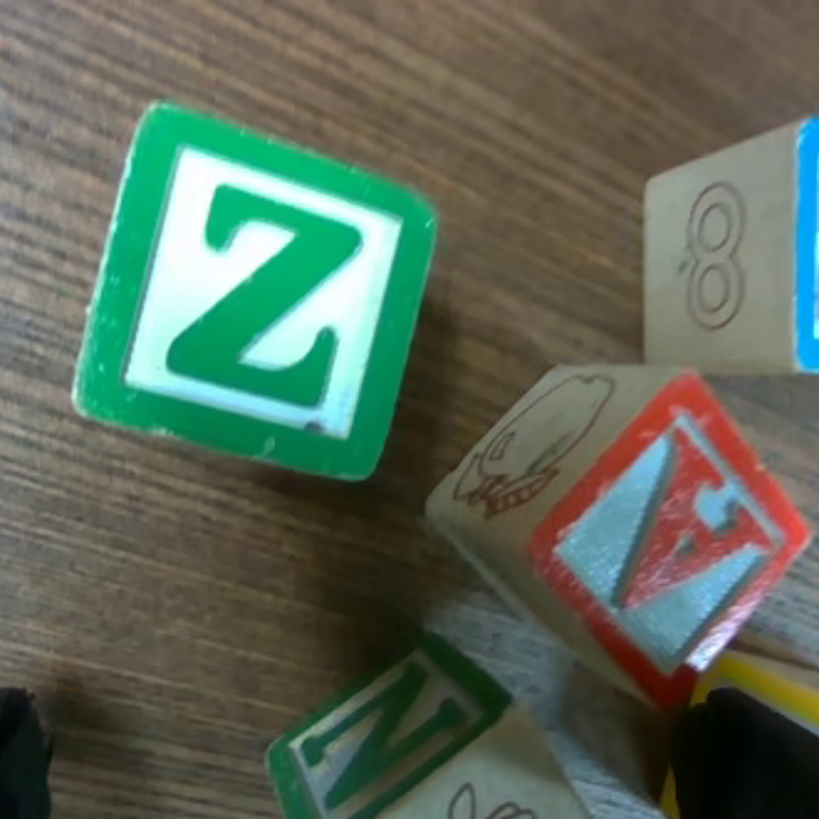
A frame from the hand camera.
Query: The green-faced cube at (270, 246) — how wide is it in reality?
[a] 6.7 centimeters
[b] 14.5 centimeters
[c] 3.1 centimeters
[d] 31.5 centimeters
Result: c
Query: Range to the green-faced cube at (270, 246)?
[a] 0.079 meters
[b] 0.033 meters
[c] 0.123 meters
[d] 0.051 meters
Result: a
